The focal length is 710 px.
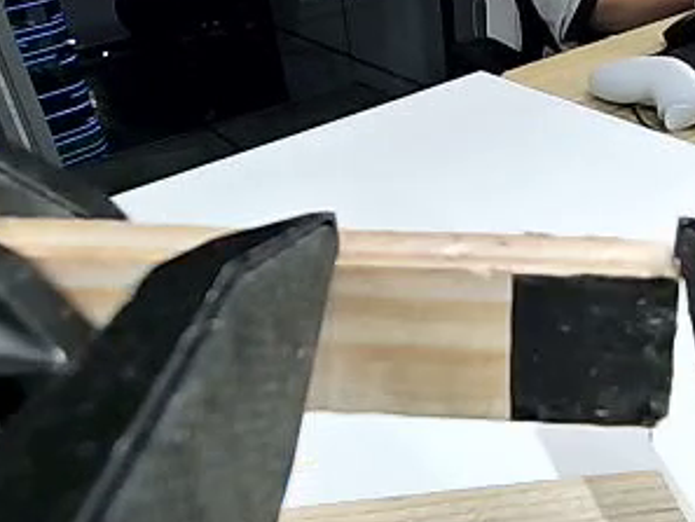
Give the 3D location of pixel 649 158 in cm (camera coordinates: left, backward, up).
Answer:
(-21.5, -47.6, 7.3)

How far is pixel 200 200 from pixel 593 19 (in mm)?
682

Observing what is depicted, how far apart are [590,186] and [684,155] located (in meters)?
0.082

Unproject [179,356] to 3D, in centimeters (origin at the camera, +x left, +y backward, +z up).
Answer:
(1.4, -6.9, -0.8)

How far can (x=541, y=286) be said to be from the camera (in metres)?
0.102

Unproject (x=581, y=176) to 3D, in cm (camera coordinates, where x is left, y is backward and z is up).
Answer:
(-16.1, -47.2, 5.8)

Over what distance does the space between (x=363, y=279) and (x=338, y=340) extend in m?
0.012

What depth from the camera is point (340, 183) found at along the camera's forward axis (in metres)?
0.511

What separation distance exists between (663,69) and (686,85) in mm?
29

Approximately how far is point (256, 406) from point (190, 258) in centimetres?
1.8

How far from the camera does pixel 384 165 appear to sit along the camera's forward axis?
526mm

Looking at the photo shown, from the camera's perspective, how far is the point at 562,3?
3.123 feet

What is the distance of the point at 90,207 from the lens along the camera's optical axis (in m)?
0.142

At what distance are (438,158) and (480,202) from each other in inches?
2.90

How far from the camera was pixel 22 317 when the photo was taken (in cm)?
9.8

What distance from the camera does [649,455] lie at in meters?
0.278

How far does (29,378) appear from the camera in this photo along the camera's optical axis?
98mm

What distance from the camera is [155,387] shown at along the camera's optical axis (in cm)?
6.7
